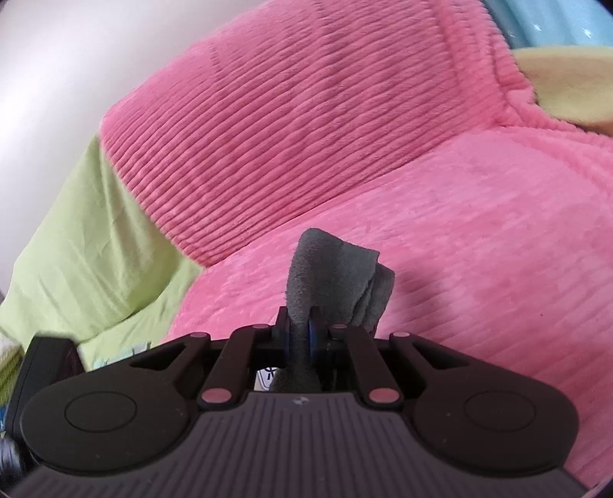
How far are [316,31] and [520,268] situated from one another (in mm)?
505

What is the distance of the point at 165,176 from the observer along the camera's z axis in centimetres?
52.9

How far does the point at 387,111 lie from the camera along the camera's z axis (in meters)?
0.473

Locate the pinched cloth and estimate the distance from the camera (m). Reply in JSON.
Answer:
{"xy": [333, 268], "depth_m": 0.184}

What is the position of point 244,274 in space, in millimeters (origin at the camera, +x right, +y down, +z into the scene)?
(-105, 50, 515)

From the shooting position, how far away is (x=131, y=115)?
1.588ft

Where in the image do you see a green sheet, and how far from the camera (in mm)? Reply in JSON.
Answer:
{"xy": [88, 238], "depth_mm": 639}

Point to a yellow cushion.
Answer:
(567, 81)

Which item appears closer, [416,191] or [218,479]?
[218,479]

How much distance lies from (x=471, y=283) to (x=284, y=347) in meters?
0.218

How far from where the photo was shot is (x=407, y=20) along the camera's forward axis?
0.395 metres

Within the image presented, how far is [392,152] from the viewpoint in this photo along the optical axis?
0.507 meters

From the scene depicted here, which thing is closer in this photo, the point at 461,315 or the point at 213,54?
the point at 461,315

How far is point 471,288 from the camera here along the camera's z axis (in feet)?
0.753

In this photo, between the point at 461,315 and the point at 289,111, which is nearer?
the point at 461,315

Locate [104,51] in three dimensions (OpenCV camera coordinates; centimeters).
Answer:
(-58.7, -58.2, 53.6)

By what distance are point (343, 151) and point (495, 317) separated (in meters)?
0.404

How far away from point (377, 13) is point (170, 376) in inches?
24.23

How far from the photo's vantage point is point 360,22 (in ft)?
1.330

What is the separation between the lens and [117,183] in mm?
562
